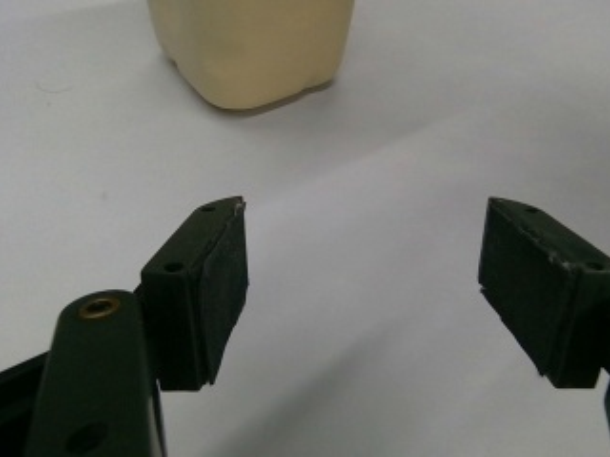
How much more distant than point (121, 200) is point (380, 58)? Roughly is fine. Reply in plain English. Approximately 3 inches.
How much more distant than point (269, 229) is point (500, 147)? Roughly is fine. Reply in plain English. Approximately 2 inches.
how far away is point (33, 128) from the camera in this shot
Roughly is fine. Reply in plain English. It's 8 inches away.
Range to point (344, 240)? Roughly is fine. Reply in plain English. Approximately 7 inches.
